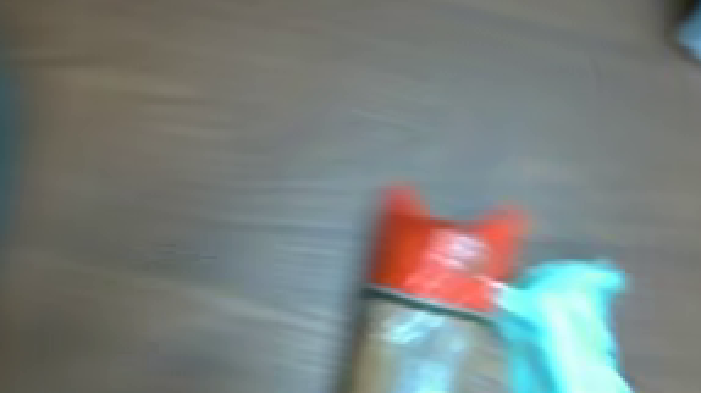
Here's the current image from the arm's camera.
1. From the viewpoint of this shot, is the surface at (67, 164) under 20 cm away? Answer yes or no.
no
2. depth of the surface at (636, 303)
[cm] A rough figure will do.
approx. 51 cm
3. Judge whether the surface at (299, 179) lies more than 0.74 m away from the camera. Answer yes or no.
no
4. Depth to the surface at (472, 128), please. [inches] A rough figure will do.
approx. 20 in
